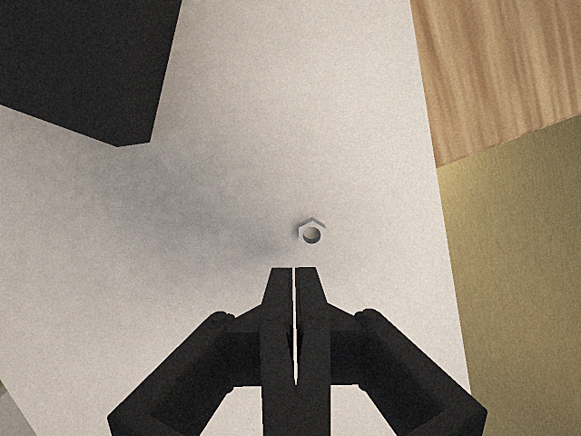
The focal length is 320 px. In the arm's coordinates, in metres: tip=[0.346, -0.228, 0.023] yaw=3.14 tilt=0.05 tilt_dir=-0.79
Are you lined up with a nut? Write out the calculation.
Nut: pixel (315, 241)
Spot straight below the gripper: (296, 251)
Gap right in the image ≈ 0.009 m
Gap up in the image ≈ 0.007 m
Image right, in the arm's axes = (cos(yaw), sin(yaw)) = (cos(3.14), sin(3.14)) = (-1.000, 0.002)
Image up, in the arm's axes = (-sin(yaw), cos(yaw)) = (-0.002, -1.000)
Move = gap right × image right + gap up × image up = 0.009 × (-1.000, 0.002) + 0.007 × (-0.002, -1.000) = (-0.009, -0.007) m
Goal = tip + move = (0.346, -0.228) + (-0.009, -0.007) = (0.337, -0.235) m
Length of the move = √((-0.009)² + (-0.007)²) = 0.011 m
Lined up (within 0.02 m)? 0.011 < 0.02, so yes
